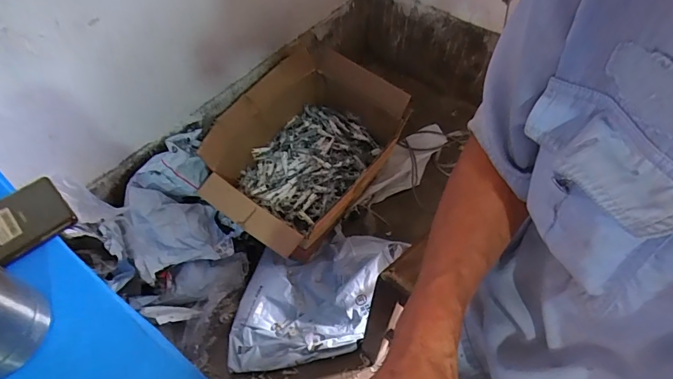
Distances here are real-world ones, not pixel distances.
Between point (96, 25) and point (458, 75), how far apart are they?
96.9 centimetres

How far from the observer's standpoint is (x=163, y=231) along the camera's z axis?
87.8cm

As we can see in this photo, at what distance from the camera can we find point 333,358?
91.5 cm

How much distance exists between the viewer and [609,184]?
22.7 centimetres

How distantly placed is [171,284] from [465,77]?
100.7 centimetres

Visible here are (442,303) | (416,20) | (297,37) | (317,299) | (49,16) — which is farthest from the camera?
(416,20)

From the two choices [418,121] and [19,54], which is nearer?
[19,54]

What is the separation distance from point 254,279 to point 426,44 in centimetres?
87.4

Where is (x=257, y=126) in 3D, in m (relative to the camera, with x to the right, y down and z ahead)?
(-0.204, -0.163, 1.035)

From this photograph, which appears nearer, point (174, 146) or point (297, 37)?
point (174, 146)

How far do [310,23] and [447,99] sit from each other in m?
0.49

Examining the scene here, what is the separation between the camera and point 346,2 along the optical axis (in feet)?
3.95

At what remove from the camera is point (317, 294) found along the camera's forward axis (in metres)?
0.98

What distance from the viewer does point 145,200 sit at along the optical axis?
0.90m

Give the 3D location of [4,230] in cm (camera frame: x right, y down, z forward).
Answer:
(-31.6, 3.9, 38.3)

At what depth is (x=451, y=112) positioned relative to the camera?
1.30 meters

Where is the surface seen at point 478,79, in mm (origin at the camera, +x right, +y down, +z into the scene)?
(436, -338, 1232)

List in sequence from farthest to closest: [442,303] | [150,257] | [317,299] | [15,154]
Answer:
[317,299] → [150,257] → [15,154] → [442,303]

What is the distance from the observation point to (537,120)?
277mm

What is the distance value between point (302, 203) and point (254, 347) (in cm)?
35.4

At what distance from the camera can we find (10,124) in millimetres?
656

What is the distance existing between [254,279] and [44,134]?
1.734 ft
